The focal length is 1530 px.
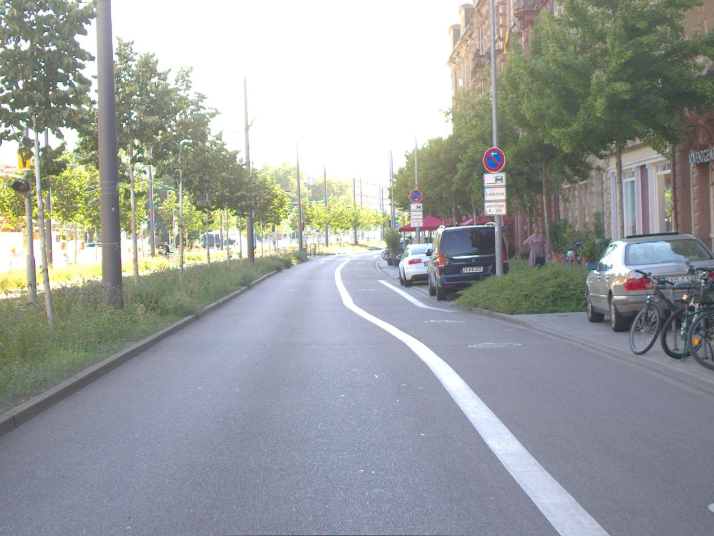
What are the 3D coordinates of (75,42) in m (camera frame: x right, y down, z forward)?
(-3.96, -3.15, 21.39)

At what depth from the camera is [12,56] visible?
70.5ft

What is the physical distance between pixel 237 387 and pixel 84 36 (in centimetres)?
732

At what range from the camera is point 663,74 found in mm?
31344

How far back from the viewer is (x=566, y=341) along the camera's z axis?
23661 mm

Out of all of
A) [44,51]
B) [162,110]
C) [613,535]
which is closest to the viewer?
[613,535]

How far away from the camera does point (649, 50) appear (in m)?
31.4

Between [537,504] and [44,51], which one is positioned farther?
[44,51]

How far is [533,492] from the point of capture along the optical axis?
962 cm

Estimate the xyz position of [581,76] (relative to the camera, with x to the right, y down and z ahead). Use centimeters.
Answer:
(451, -383, 3078)

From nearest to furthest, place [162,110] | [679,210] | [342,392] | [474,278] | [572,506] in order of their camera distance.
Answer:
[572,506] < [342,392] < [162,110] < [474,278] < [679,210]

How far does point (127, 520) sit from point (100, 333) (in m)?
12.2

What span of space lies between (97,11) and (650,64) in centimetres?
1273

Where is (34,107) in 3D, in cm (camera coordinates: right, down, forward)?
(-453, -224, 2137)

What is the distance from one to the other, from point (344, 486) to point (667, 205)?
1645 inches

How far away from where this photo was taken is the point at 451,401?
48.7 ft

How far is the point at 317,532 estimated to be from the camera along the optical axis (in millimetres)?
8276

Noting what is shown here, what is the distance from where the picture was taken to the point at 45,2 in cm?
2120

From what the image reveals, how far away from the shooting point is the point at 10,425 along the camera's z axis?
39.9 feet

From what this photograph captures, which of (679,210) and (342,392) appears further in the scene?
(679,210)

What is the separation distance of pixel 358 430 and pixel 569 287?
61.5 ft

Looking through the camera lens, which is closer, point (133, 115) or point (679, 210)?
point (133, 115)

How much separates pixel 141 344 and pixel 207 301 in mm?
13711
